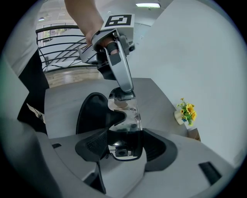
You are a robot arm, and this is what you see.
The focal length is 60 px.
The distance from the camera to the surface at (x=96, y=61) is 0.12 m.
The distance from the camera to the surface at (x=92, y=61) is 0.12 m.
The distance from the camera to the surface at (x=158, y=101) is 0.39 m.
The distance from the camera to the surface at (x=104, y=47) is 0.10 m.
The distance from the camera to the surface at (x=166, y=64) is 0.44 m.
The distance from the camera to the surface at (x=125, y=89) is 0.12 m.
